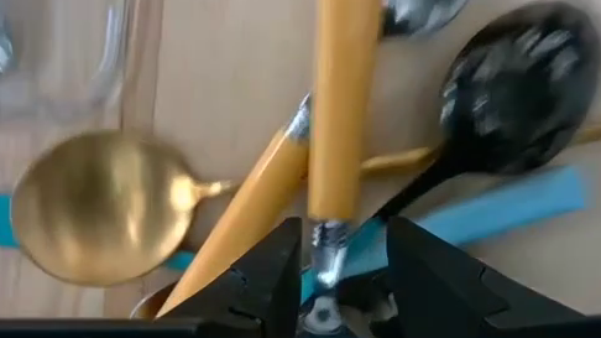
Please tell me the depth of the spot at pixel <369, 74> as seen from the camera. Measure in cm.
11.4 centimeters from the camera.
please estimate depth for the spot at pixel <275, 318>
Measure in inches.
Roughly 2.6 inches from the viewpoint.
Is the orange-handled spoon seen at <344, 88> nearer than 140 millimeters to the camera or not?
Yes.
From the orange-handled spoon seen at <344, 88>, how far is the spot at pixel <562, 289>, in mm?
I'd say 110 millimeters.
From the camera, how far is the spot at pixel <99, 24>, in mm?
The depth is 138 millimeters.
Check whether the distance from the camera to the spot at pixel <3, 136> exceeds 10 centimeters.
Yes.
